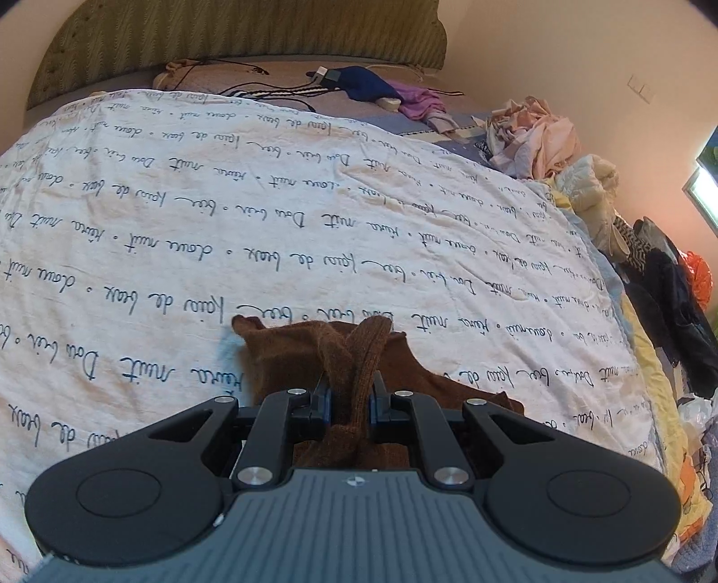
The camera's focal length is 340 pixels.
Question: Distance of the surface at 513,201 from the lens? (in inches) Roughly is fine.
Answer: 22 inches.

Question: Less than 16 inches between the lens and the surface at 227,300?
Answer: Yep.

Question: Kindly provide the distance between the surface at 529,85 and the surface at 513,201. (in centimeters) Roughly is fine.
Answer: 163 centimeters.

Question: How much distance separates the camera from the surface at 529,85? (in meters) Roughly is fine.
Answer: 1.49 meters.

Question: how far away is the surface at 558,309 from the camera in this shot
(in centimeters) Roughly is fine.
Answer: 43 centimeters.

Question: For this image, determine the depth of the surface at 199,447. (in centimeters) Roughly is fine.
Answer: 7 centimeters.

